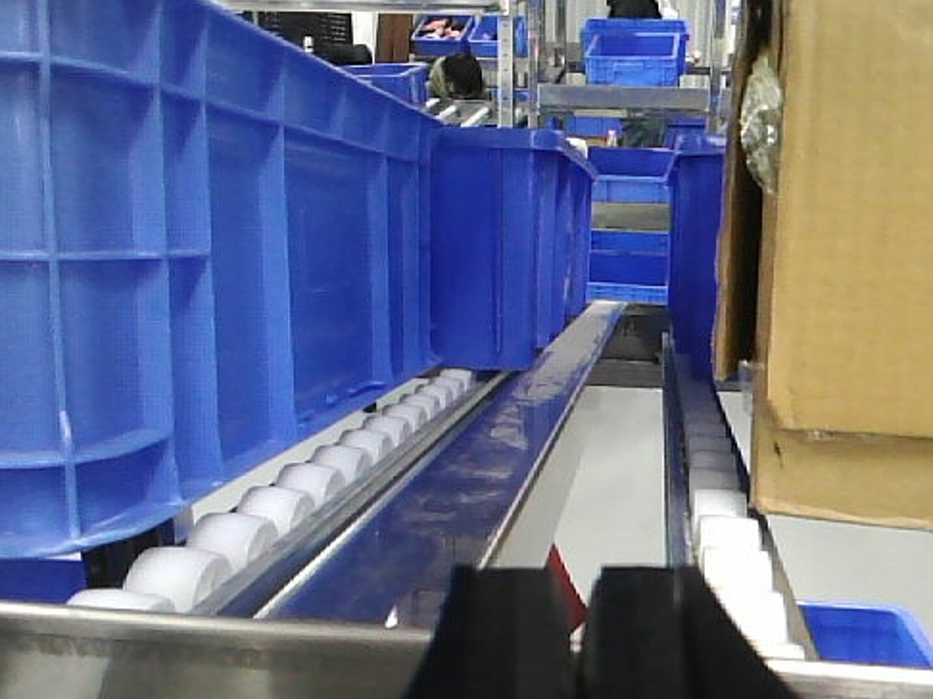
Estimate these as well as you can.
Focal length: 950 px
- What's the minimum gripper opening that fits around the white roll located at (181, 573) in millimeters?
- ~17 mm
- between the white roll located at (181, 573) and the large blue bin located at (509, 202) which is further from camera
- The large blue bin
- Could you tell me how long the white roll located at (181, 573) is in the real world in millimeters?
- ~26 mm
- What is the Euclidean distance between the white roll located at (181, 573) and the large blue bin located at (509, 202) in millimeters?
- ~422 mm
